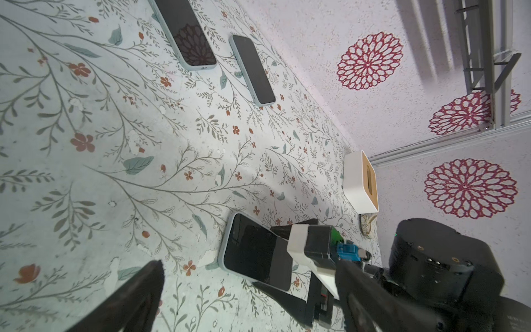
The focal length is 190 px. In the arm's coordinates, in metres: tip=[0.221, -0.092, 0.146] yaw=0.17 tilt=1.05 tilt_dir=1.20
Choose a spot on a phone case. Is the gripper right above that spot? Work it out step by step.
Phone case: at (189, 67)
Going straight down, the gripper lands at: (153, 257)
Gap right in the image ≈ 0.008 m
Gap up in the image ≈ 0.250 m
Image right, in the arm's axes = (cos(yaw), sin(yaw)) = (cos(0.17), sin(0.17)) = (0.986, 0.169)
Image up, in the arm's axes = (-sin(yaw), cos(yaw)) = (-0.169, 0.986)
Move = gap right * image right + gap up * image up = 0.008 * (0.986, 0.169) + 0.250 * (-0.169, 0.986) = (-0.034, 0.248) m
Goal = tip + move = (0.221, -0.092) + (-0.034, 0.248) = (0.187, 0.156) m
Distance to move = sqrt((-0.034)^2 + 0.248^2) = 0.250 m
Lined up (within 0.02 m)? 0.250 >= 0.02, so no
